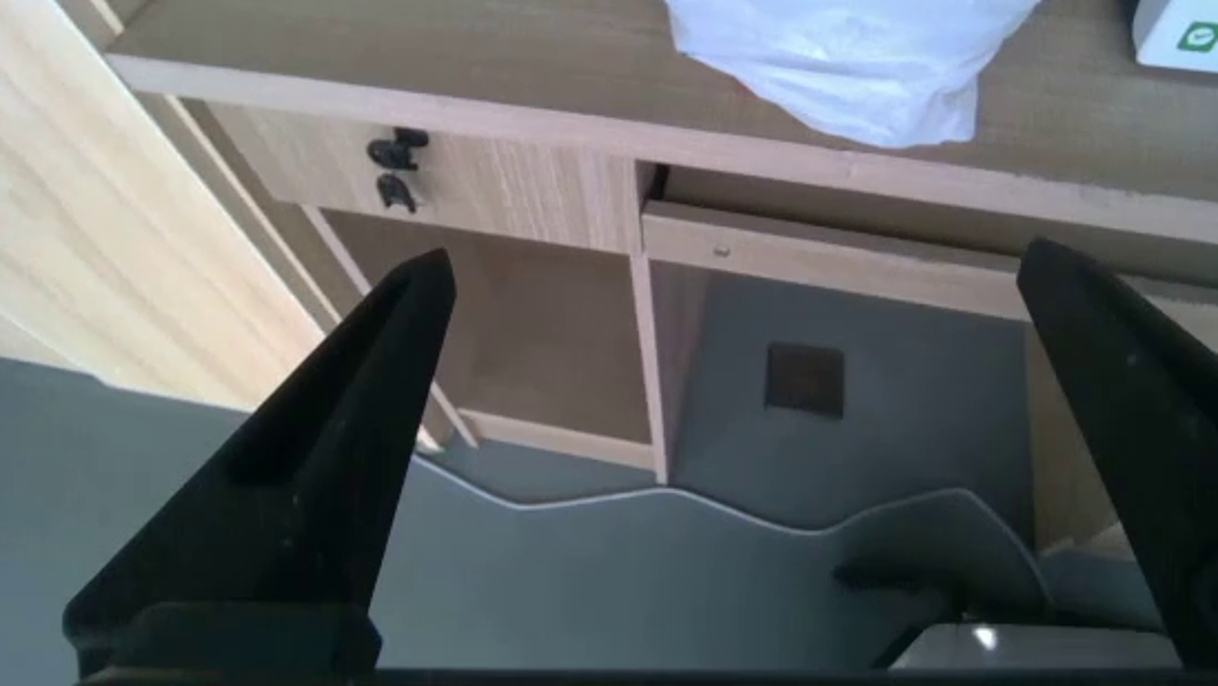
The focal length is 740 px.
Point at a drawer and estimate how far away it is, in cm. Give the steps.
Location: (555, 196)
Edge pixels: (239, 147), (638, 207)
Size in pixels = √((638 - 239)² + (207 - 147)²) = 403 px
Physical size ≈ 29.2 cm
Distance = focal length · physical size / size in pixels = 740 · 29.2 / 403 = 53.6 cm
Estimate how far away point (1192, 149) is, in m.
0.388
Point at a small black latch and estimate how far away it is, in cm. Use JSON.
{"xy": [391, 187], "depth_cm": 49.0}
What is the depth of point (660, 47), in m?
0.433
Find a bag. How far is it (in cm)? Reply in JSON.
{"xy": [850, 1], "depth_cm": 32.2}
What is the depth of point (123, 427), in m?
1.113
